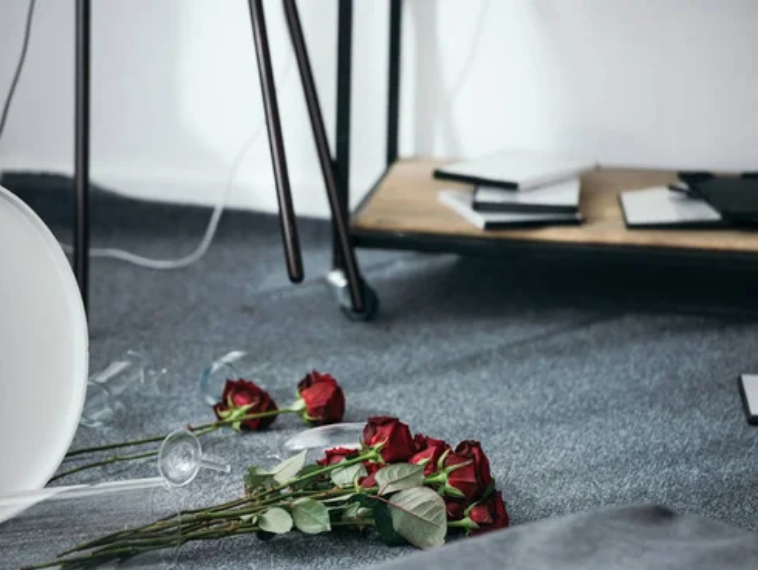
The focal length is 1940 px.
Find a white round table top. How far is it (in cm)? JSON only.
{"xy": [11, 343], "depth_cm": 217.1}
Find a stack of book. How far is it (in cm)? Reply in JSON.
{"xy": [515, 189], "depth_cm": 285.9}
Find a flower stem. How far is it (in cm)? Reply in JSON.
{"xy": [192, 428], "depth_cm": 243.9}
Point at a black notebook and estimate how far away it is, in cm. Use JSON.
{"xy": [514, 169], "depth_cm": 289.8}
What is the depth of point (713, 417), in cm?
252.3
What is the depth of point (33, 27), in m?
3.217
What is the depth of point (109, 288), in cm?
300.1
